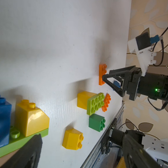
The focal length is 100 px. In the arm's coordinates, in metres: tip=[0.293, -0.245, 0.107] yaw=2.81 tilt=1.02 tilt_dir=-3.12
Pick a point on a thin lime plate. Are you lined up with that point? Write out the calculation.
Thin lime plate: pixel (18, 141)
Where the gripper would land if lowered vertically: (44, 121)
Error right in the image ≈ -0.033 m
Error up in the image ≈ -0.007 m
Image right, in the arm's axes = (cos(yaw), sin(yaw)) = (cos(2.81), sin(2.81)) = (-0.946, 0.326)
Image up, in the arm's axes = (-sin(yaw), cos(yaw)) = (-0.326, -0.946)
Move = error right × image right + error up × image up = -0.033 × (-0.946, 0.326) + (-0.007) × (-0.326, -0.946) = (0.034, -0.004) m
New position = tip + move = (0.293, -0.245) + (0.034, -0.004) = (0.327, -0.249) m
Distance to move = √(0.034² + (-0.004)²) = 0.034 m
Lined up (within 0.02 m)? 0.034 ≥ 0.02, so no
